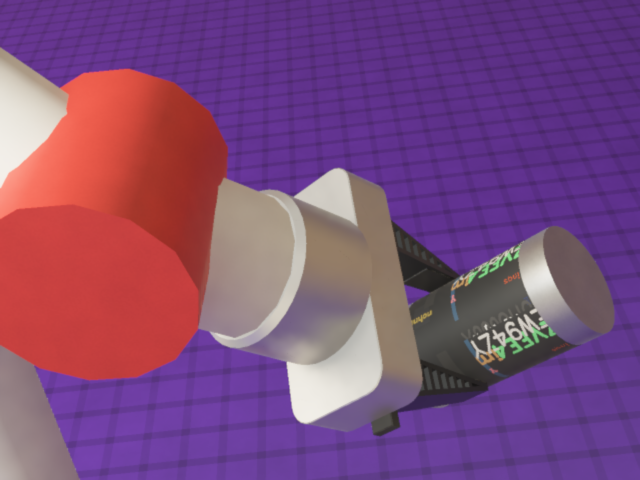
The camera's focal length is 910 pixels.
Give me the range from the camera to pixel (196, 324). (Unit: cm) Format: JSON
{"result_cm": 33.0}

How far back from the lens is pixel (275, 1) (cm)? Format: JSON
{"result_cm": 176.0}

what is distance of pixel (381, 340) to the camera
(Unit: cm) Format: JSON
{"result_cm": 40.0}

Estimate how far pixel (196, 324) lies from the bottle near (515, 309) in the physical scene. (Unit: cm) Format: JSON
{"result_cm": 18.7}

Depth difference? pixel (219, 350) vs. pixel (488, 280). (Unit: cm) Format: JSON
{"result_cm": 56.5}

